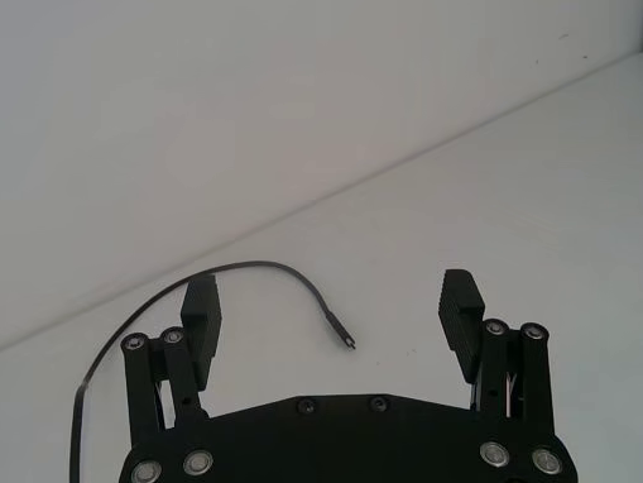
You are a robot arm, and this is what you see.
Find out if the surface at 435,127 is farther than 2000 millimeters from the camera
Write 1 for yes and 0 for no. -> 0
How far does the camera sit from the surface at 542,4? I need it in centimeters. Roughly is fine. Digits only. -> 78
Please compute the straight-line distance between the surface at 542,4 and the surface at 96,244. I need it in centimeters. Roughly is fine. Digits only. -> 73
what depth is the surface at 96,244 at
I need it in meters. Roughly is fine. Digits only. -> 0.49
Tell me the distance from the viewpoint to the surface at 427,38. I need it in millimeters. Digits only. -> 670
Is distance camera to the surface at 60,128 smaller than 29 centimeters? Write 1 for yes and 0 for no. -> 0
